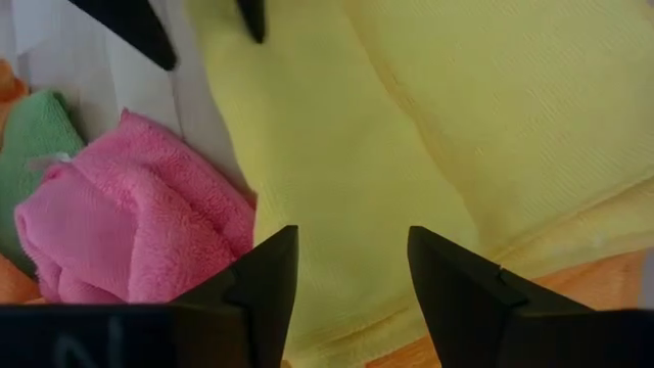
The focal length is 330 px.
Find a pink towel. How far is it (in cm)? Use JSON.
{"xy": [159, 240], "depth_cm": 14.7}
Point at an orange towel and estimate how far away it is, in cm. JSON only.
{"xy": [600, 282], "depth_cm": 13.6}
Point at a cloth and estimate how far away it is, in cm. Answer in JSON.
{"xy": [448, 116], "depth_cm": 16.6}
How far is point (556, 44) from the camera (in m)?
0.157
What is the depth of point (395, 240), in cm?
14.6
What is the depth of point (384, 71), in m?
0.177
